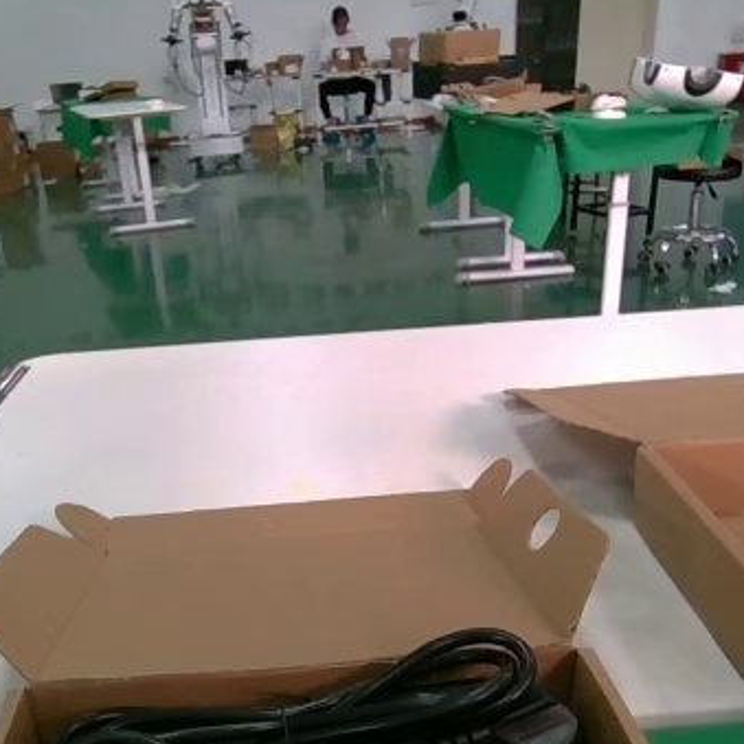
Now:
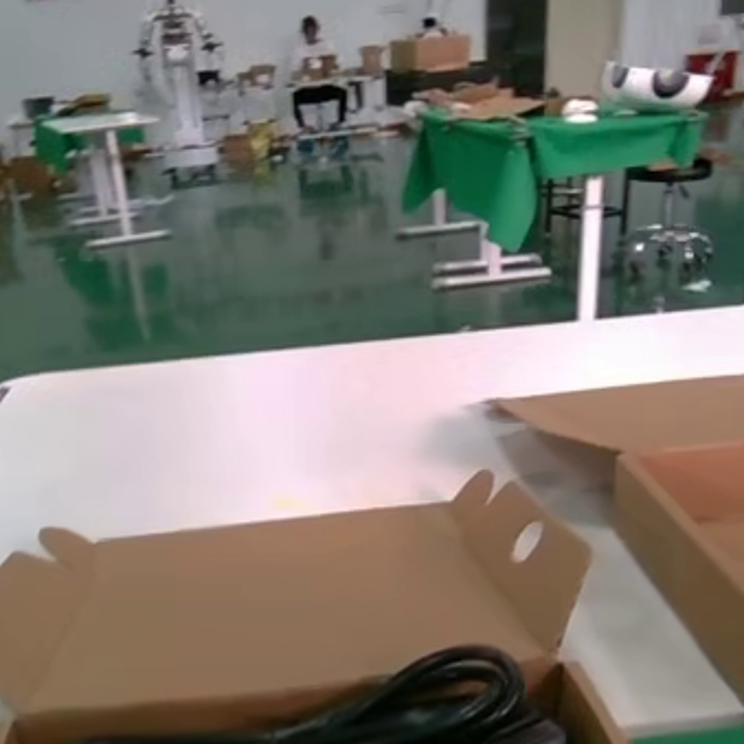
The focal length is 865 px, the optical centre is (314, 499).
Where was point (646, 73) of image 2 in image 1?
[678, 70]
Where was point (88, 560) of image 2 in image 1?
[104, 536]
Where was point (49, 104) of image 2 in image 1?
[77, 89]
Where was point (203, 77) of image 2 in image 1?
[230, 67]
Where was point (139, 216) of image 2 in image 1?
[163, 203]
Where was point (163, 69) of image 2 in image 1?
[191, 57]
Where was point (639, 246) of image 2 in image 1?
[665, 246]
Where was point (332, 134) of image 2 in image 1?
[358, 127]
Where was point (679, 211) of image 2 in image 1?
[706, 211]
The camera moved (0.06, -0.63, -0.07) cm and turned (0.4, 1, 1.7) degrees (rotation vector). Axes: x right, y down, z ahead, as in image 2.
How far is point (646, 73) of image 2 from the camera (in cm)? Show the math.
Match in image 1: (678, 70)
Lens distortion: small
Without the rotation = (678, 70) rotated by (-0.4, -1, -1.7) degrees = (647, 70)
Parallax in y = 70 − 73 = -3 px, too small to triangulate
Depth by eye ≈ 236.0 cm
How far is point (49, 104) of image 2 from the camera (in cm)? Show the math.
Match in image 1: (77, 89)
Lens distortion: small
Without the rotation = (77, 89) rotated by (-0.4, -1, -1.7) degrees = (49, 102)
Parallax in y = 102 − 104 = -2 px, too small to triangulate
Depth by eye ≈ 616.8 cm
